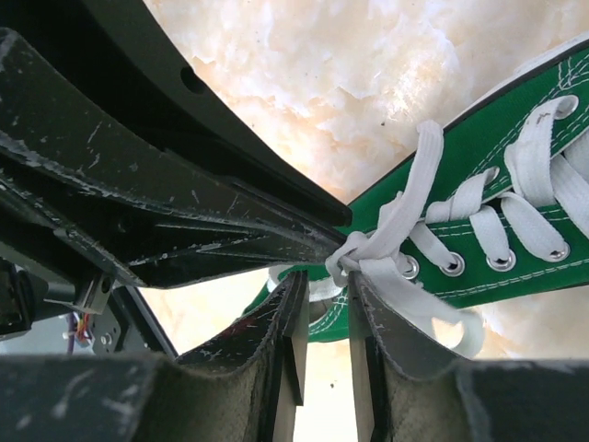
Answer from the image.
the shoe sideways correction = Right: 7.6 centimeters.
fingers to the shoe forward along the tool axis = 1.0 centimeters.
